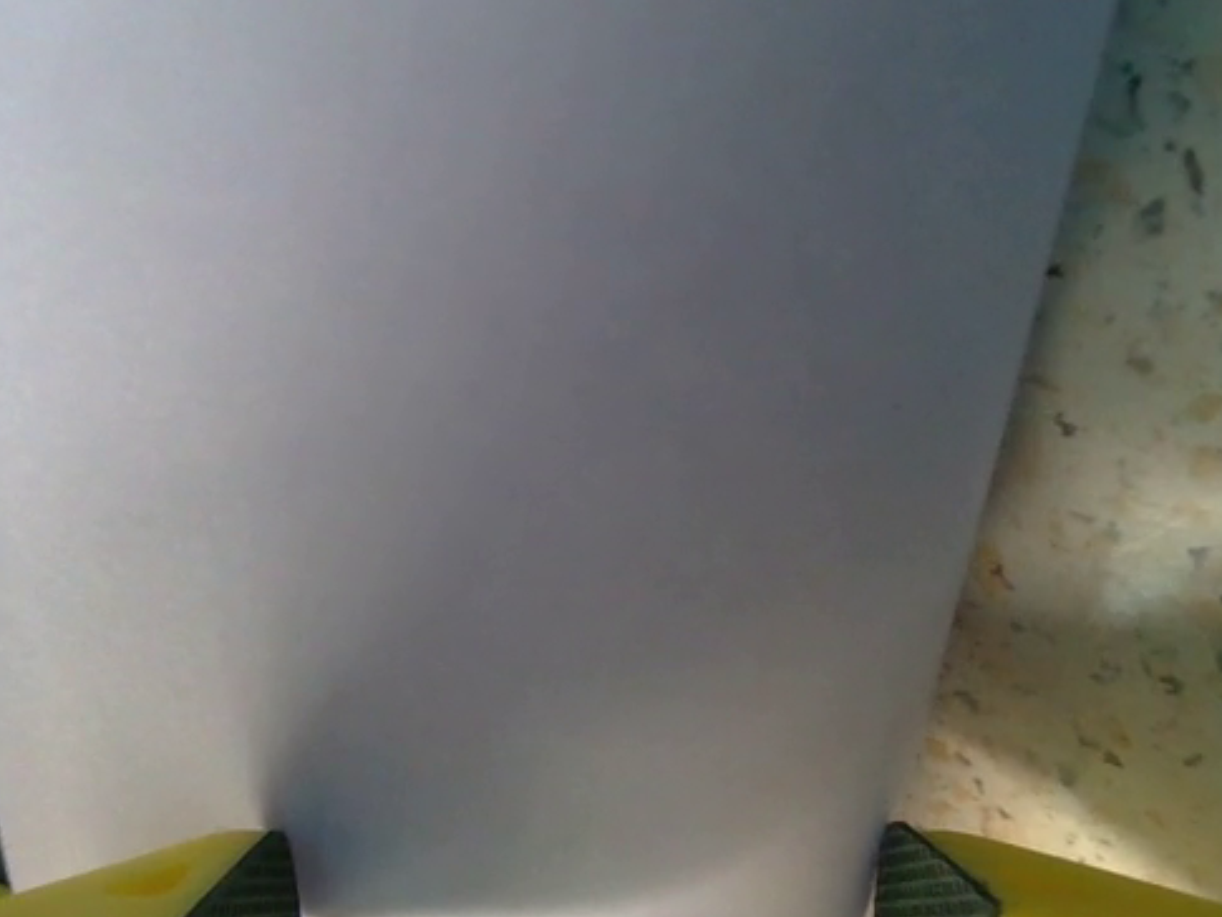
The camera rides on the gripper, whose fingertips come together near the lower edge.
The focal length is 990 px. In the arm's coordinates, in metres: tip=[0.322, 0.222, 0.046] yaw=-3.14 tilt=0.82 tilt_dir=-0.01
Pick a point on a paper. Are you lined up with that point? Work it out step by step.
Paper: at (444, 336)
Going straight down, the gripper lands at: (610, 861)
Gap right in the picture: about -0.011 m
Gap up in the picture: about 0.051 m
Picture right, in the arm's axes = (cos(yaw), sin(yaw)) = (cos(-3.14), sin(-3.14)) = (-1.000, -0.002)
Picture up, in the arm's axes = (-sin(yaw), cos(yaw)) = (0.002, -1.000)
Move = gap right * picture right + gap up * picture up = -0.011 * (-1.000, -0.002) + 0.051 * (0.002, -1.000) = (0.011, -0.051) m
Target = tip + move = (0.322, 0.222) + (0.011, -0.051) = (0.333, 0.171) m
Distance to move = sqrt(0.011^2 + (-0.051)^2) = 0.052 m
Lined up (within 0.02 m)? 0.052 >= 0.02, so no
